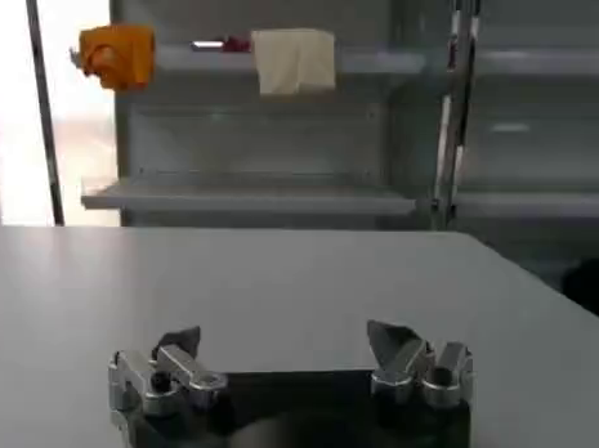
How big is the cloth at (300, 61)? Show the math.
Physical span ≈ 19.4 cm
Opposite edges: (256, 63), (334, 60)
Span in pixels = √((334 - 256)² + (63 - 60)²) = 78 px
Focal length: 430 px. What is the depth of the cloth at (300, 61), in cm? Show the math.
Distance = focal length · physical span / span in pixels = 430 · 19.4 / 78 = 106.9 cm
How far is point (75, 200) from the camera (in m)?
1.753
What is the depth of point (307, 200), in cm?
114.6
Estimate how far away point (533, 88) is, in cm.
139.8
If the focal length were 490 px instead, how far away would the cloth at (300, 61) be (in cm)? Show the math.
Distance = focal length · physical span / span in pixels = 490 · 19.4 / 78 = 121.9 cm
